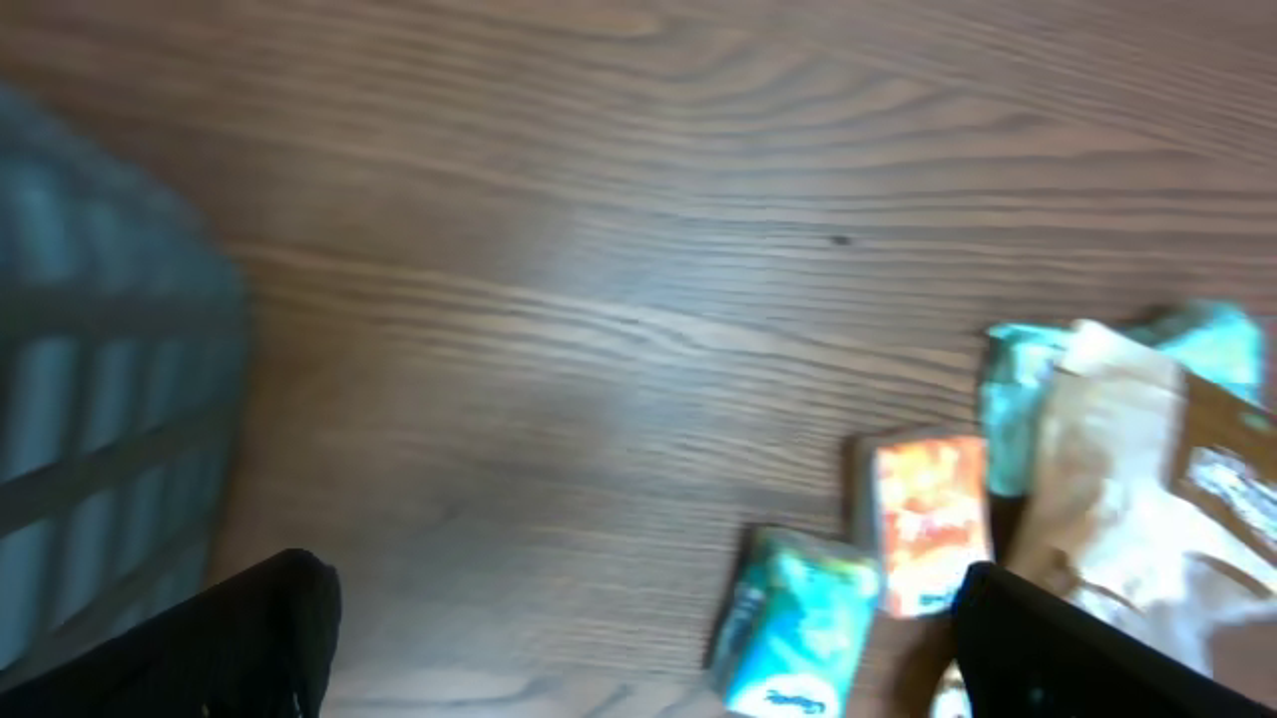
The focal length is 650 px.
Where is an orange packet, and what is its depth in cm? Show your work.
Position in the image: (928, 523)
Edges: (920, 434), (931, 611)
Span in pixels = sqrt((931 - 920)^2 + (611 - 434)^2) = 177 px
Actual span: about 7.6 cm
Depth = focal length * actual span / span in pixels = 650 * 7.6 / 177 = 27.9 cm
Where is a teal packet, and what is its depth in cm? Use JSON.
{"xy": [801, 629], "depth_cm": 25.6}
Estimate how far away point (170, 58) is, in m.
0.239
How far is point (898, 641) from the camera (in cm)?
30.1
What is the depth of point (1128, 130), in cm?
31.1
